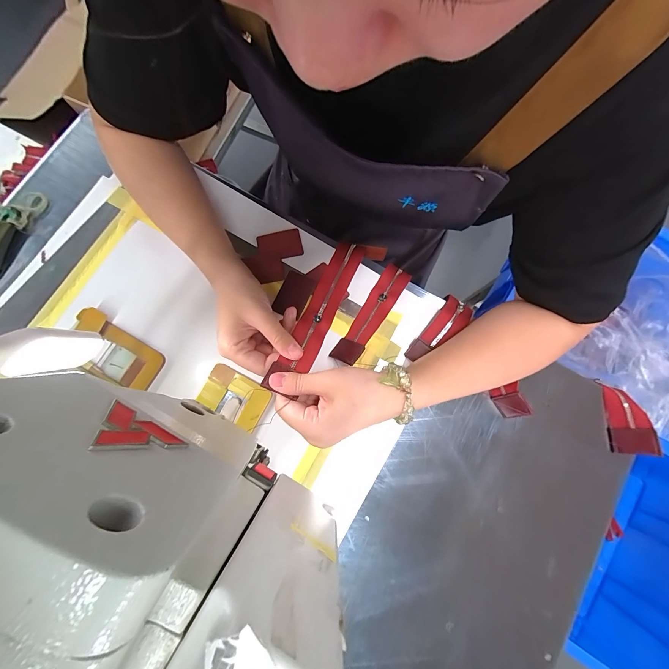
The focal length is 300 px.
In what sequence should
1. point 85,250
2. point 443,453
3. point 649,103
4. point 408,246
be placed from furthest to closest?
point 408,246
point 85,250
point 443,453
point 649,103

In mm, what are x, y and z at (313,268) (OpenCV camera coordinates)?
(-24, -78, 355)

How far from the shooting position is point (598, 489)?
320mm

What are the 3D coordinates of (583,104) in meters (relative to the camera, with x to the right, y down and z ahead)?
(0.143, -0.132, 0.172)

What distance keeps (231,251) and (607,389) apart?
0.44 meters

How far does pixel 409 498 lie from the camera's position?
313 millimetres

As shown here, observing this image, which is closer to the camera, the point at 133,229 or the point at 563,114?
the point at 563,114

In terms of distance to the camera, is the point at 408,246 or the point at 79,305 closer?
the point at 79,305

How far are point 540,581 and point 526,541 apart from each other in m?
0.04

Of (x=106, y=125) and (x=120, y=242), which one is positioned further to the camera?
(x=120, y=242)

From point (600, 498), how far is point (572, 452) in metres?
0.05

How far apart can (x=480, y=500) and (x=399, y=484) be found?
0.09 meters

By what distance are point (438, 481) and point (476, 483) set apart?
0.04 meters

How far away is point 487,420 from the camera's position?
32.8 cm

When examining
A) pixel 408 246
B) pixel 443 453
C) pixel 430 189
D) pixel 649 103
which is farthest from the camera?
pixel 408 246

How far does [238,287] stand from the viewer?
28.6 cm

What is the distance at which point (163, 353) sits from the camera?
1.097 ft

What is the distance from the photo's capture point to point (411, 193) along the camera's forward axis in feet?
0.94

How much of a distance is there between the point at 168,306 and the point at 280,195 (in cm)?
27.1

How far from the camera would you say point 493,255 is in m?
1.27

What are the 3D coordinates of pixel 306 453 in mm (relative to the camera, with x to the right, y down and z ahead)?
(-30, 126, 318)

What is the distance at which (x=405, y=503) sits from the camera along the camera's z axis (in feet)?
1.02

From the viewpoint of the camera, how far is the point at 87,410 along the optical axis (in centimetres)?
12.2
